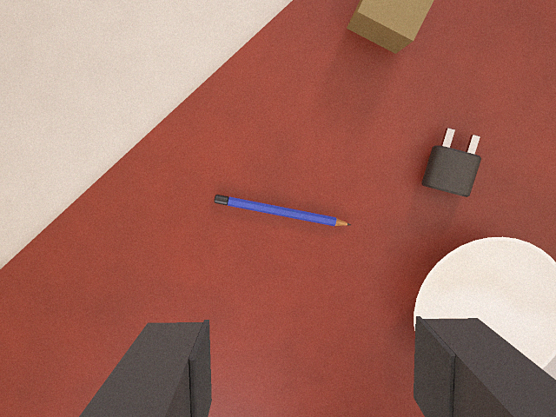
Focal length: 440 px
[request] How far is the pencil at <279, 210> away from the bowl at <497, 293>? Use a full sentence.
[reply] distance from the pencil at <279, 210> to the bowl at <497, 293> is roughly 210 mm
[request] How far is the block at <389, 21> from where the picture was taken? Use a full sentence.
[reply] The depth of the block at <389, 21> is 323 mm.
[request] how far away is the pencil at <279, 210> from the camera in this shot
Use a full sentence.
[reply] Judging by eye, the pencil at <279, 210> is 381 mm from the camera.
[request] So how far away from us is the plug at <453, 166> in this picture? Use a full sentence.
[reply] Along the camera's viewing axis, the plug at <453, 166> is 361 mm out.
